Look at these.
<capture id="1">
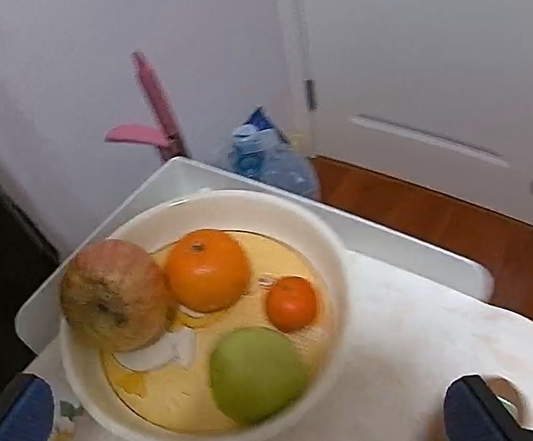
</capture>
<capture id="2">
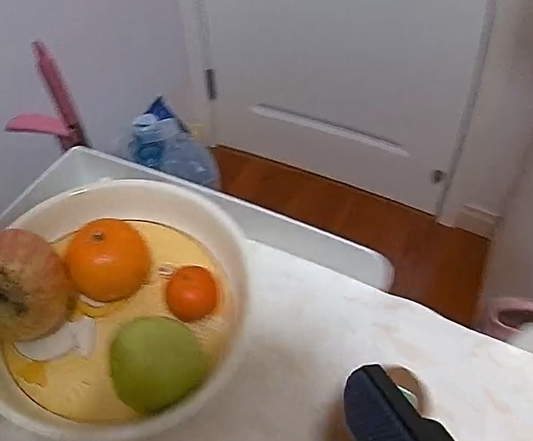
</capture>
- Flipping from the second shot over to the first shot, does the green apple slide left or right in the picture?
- right
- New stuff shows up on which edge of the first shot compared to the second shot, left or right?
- left
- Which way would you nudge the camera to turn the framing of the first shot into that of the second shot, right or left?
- right
